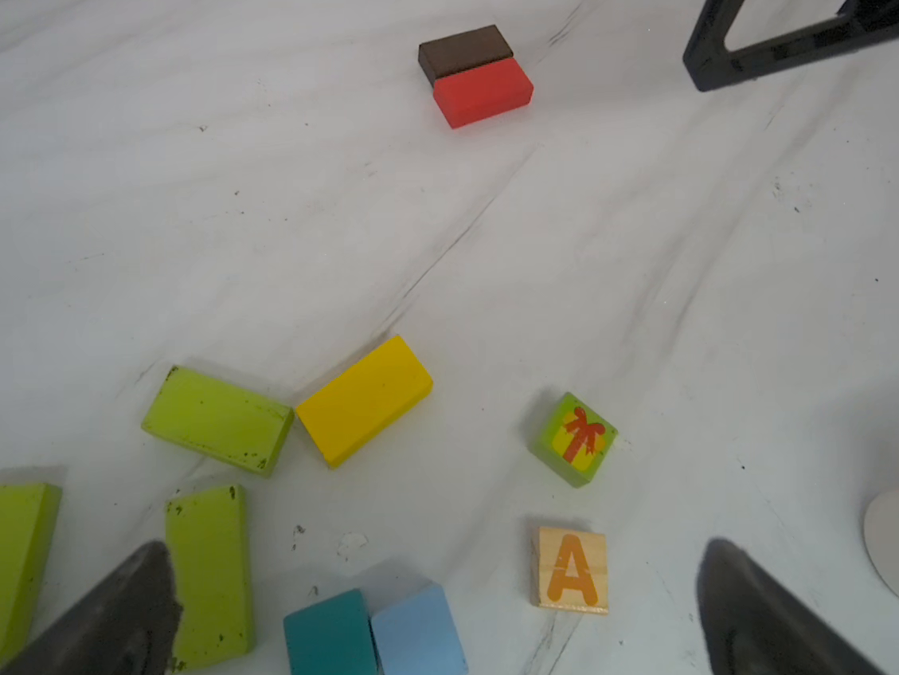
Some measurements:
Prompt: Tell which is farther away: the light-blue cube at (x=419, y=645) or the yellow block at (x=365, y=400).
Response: The yellow block.

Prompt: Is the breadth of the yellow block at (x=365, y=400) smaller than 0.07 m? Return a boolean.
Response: True

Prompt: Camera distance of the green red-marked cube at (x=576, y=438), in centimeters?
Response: Around 25 cm.

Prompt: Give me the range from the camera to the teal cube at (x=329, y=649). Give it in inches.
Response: Around 8 in.

